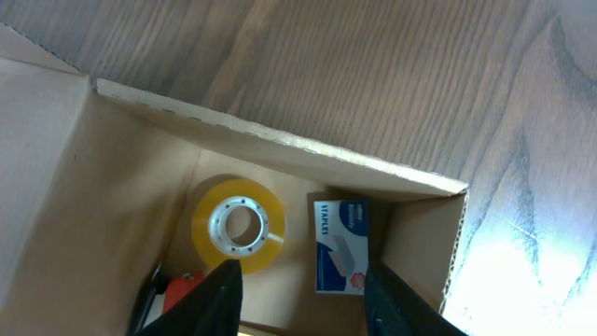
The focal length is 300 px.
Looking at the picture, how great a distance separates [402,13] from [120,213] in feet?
0.694

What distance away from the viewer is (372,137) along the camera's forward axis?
0.647 ft

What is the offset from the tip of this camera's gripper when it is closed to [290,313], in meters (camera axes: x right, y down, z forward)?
(-0.005, 0.054, 0.089)

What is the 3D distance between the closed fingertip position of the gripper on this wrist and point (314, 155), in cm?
3.9

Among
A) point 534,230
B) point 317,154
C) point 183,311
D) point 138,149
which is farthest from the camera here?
point 534,230

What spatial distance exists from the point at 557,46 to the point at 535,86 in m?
0.031

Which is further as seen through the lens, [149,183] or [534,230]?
[534,230]

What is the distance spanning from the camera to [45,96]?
4.32 inches

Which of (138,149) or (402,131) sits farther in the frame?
(402,131)

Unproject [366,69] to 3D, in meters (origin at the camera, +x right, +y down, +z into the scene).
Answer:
(0.044, -0.067, 0.204)

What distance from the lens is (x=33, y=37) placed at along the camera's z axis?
0.742ft

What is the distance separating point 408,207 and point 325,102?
0.301 feet

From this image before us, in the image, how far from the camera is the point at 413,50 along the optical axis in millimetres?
203

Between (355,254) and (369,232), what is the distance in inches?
0.86

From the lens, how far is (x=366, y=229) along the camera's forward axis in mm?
171

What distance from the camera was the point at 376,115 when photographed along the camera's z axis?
0.199m

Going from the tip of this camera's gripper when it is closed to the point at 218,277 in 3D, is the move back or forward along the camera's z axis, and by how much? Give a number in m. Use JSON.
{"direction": "back", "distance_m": 0.017}

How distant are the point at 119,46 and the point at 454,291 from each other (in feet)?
0.922

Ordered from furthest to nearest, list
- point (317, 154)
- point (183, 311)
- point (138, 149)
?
point (138, 149), point (317, 154), point (183, 311)

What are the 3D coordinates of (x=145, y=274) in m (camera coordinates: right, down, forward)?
(-0.091, 0.063, 0.177)

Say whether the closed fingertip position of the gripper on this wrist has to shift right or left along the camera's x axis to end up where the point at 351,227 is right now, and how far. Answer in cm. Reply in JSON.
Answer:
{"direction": "right", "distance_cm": 3.0}

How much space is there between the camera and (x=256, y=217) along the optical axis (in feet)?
0.608

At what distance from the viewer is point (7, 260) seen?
0.102 metres

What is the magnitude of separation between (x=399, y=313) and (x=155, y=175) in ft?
0.464

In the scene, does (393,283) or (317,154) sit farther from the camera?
(317,154)

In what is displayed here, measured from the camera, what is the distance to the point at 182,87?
212 millimetres

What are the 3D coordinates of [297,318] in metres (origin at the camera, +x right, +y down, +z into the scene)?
(-0.002, 0.091, 0.184)
